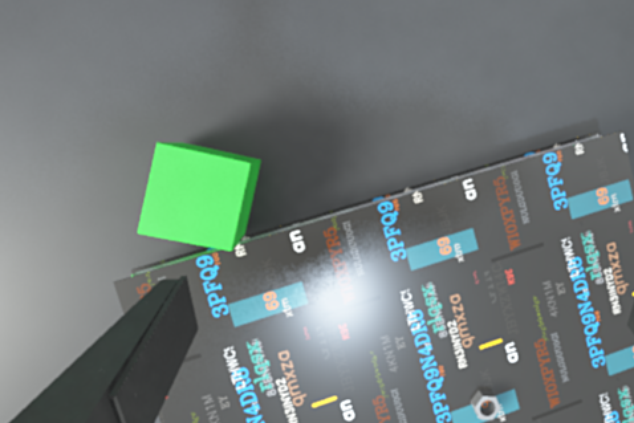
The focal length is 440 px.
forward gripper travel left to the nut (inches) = 1.8
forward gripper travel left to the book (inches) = 2.1
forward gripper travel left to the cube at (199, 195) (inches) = 2.2
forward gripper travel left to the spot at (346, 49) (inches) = 4.4
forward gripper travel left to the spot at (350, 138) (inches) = 3.9
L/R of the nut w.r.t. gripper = right
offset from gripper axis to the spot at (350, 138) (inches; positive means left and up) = 0.7, 0.1
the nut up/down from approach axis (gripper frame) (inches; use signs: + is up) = -3.9
